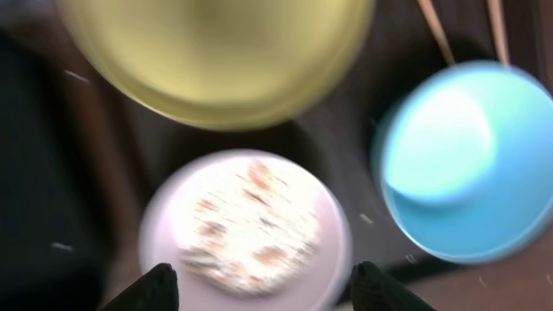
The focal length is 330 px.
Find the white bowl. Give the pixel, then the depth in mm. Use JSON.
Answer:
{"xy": [250, 223], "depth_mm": 226}

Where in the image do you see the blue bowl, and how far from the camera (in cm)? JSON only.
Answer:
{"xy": [472, 162], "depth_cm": 25.0}

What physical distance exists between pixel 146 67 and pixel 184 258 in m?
0.13

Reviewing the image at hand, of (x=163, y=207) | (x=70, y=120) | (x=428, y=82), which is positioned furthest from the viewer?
(x=428, y=82)

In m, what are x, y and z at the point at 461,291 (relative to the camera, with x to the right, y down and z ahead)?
(0.150, 0.110, 0.270)

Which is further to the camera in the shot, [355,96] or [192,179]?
[355,96]

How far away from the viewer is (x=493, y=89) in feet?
0.71

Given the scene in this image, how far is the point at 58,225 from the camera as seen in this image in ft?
0.72

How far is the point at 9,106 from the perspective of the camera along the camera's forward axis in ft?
0.68

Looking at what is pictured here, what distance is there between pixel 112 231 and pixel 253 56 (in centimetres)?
15.6

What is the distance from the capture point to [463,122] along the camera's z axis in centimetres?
24.2

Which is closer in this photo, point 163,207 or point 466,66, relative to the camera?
point 163,207

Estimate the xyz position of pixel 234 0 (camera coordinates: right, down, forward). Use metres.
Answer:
(-0.027, -0.100, 0.215)

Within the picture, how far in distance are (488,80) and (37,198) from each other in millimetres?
304

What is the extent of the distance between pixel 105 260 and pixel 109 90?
0.392 ft

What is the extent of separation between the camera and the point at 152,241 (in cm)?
18.9

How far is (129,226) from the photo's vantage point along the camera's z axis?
0.745 feet

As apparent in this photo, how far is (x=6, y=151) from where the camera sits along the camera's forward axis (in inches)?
8.25

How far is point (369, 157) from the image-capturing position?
0.800 feet
